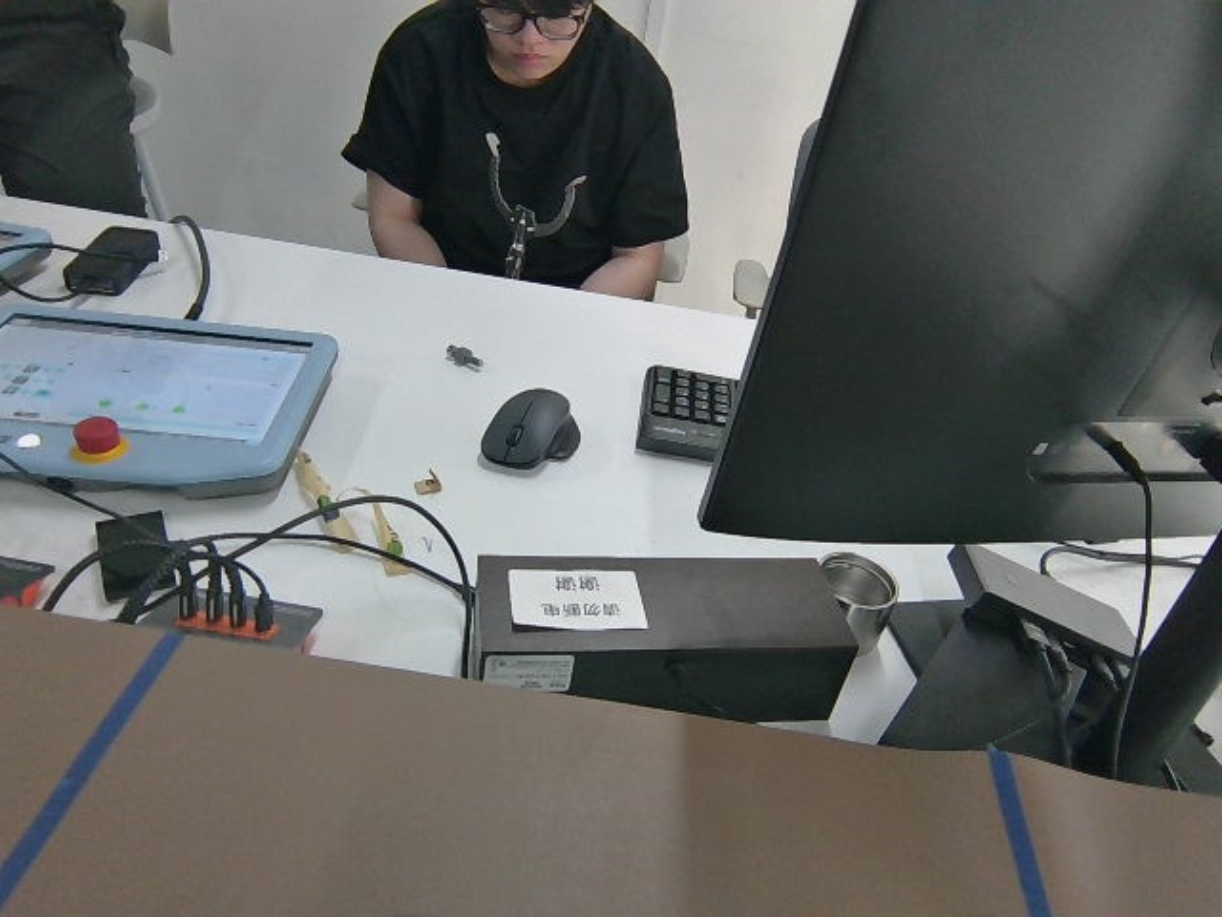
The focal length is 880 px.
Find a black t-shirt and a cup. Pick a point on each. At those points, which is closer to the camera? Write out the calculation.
Black t-shirt: pixel (596, 123), depth ≈ 131.9 cm
Cup: pixel (863, 587), depth ≈ 62.3 cm
Comparison: 62.3 < 131.9
Answer: cup
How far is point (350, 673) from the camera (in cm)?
41.6
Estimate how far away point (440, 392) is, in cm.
81.9
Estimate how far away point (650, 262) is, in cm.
142.8
